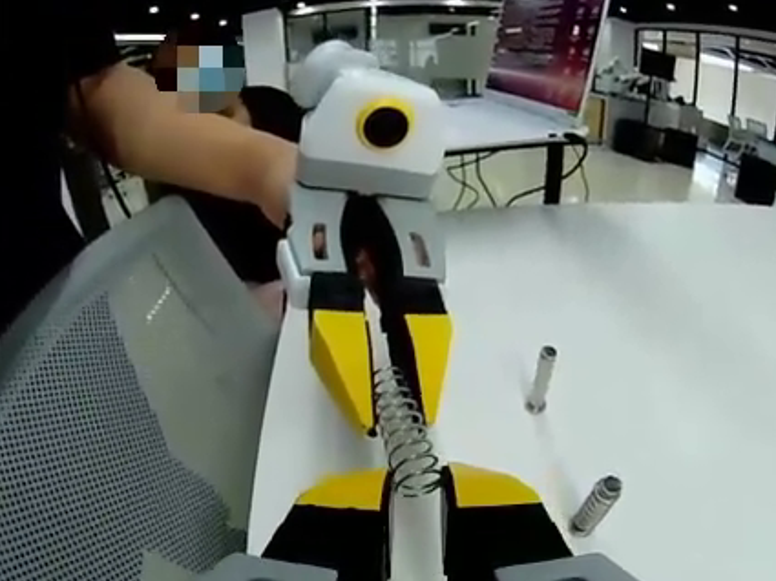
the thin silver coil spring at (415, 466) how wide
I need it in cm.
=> roughly 1.7 centimetres
